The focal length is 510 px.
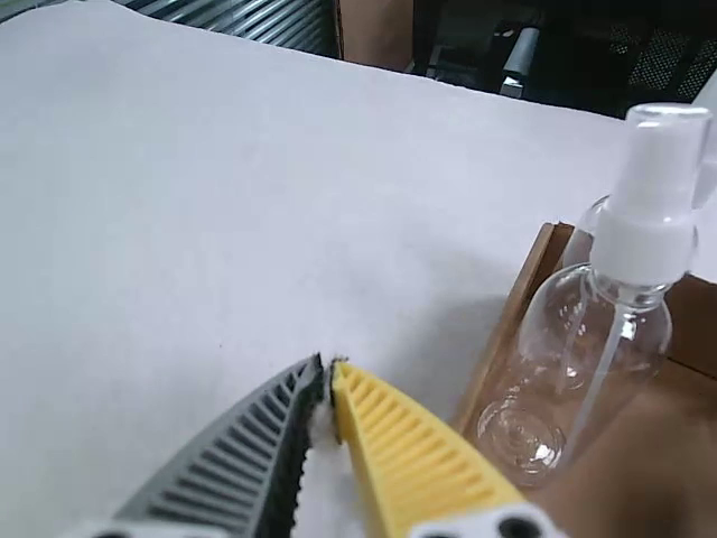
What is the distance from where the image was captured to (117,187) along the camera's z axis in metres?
0.294

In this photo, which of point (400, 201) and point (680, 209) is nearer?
point (680, 209)

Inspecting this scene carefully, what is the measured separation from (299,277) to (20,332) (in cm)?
13.0

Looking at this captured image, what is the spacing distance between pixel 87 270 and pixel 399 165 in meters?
0.188

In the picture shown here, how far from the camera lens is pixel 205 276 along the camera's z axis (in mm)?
257

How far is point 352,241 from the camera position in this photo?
281mm

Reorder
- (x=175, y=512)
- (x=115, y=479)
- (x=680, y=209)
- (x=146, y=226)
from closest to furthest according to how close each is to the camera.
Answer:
(x=175, y=512) < (x=680, y=209) < (x=115, y=479) < (x=146, y=226)

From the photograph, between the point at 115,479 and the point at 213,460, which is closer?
the point at 213,460

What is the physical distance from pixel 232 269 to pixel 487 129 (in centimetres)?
20.6

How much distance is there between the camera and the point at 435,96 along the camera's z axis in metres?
0.374

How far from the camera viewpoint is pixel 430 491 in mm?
90

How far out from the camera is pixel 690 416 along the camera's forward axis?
0.230 metres

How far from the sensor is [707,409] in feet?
0.760

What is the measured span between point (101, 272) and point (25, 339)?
0.145 ft

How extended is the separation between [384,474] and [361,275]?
172 millimetres

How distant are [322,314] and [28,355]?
13.2 cm

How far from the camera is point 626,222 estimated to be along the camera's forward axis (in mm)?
121

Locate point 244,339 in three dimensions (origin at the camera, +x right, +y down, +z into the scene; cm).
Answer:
(-4.8, 3.5, 23.8)

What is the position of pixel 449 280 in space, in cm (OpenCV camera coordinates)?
(5.4, 0.9, 26.8)

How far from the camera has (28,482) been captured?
196mm

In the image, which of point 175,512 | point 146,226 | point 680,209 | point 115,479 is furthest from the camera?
point 146,226

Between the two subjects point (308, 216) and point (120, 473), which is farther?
point (308, 216)

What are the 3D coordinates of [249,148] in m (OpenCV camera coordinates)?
(-0.063, -0.073, 0.325)
